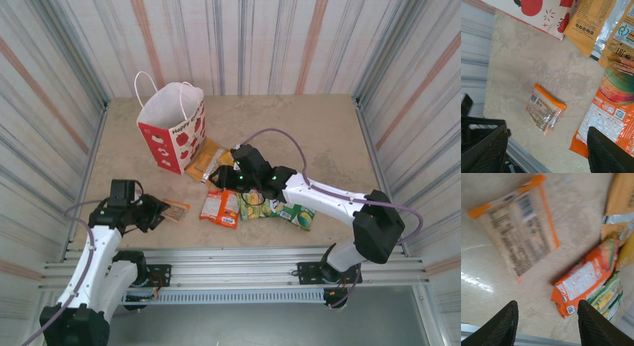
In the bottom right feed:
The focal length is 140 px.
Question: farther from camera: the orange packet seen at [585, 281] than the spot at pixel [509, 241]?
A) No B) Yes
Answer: B

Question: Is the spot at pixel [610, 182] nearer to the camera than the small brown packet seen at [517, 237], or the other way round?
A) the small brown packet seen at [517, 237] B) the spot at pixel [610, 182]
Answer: A

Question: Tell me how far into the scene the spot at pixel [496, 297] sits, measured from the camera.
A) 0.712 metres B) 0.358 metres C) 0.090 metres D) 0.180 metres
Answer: D

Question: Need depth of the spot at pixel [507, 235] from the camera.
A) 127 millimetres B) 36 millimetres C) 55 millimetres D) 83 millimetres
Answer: A

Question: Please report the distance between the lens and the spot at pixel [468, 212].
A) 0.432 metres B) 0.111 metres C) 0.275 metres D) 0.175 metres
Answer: B

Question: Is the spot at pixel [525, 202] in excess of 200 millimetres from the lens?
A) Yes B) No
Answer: B

